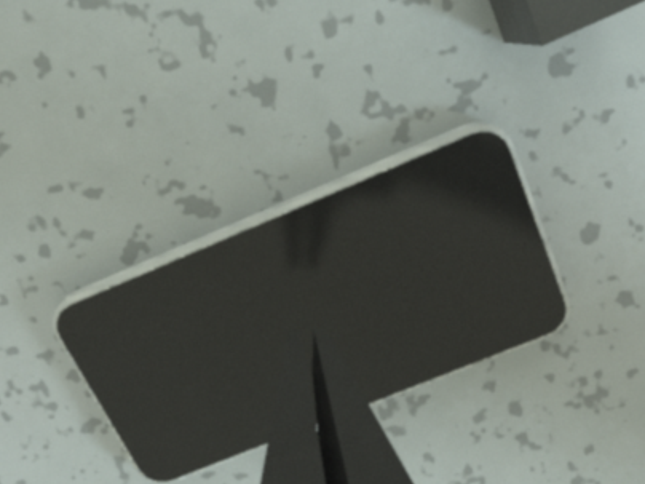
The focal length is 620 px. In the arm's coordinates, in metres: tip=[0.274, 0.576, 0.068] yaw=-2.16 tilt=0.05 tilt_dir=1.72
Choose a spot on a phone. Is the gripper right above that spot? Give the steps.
Phone: pixel (339, 259)
Where the gripper would land: (304, 293)
Offset right in the picture ≈ 0.011 m
Offset up in the picture ≈ 0.011 m
Picture right, in the arm's axes = (cos(yaw), sin(yaw)) = (cos(-2.16), sin(-2.16)) = (-0.556, -0.831)
Picture up, in the arm's axes = (-sin(yaw), cos(yaw)) = (0.831, -0.556)
Move = offset right × picture right + offset up × picture up = 0.011 × (-0.556, -0.831) + 0.011 × (0.831, -0.556) = (0.003, -0.015) m
Target = tip + move = (0.274, 0.576) + (0.003, -0.015) = (0.277, 0.561) m
Distance to move = √(0.003² + (-0.015)²) = 0.015 m
Lined up (within 0.02 m)? 0.015 < 0.02, so yes
